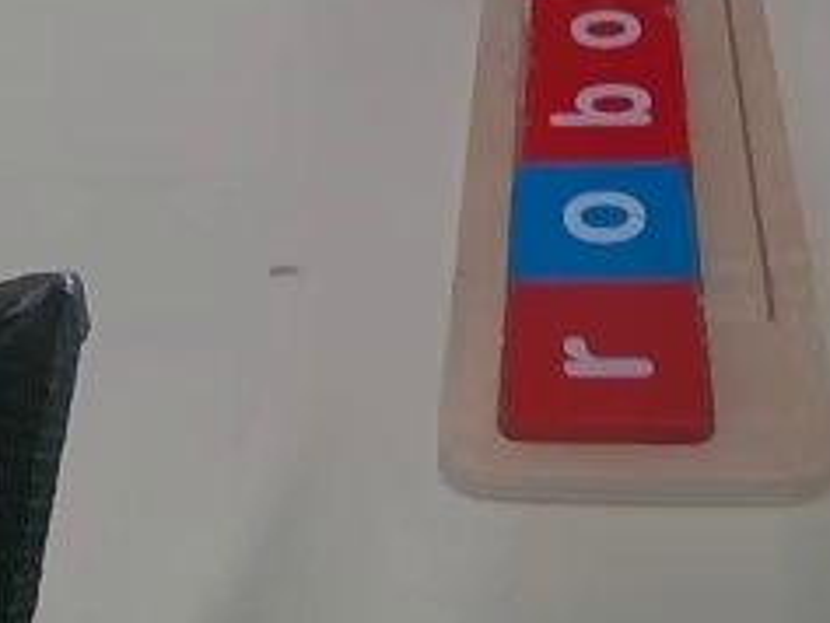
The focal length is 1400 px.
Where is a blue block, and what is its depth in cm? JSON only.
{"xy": [590, 218], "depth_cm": 24.5}
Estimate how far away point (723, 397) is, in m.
0.22
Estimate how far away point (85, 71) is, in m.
0.30
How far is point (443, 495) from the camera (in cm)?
21.1
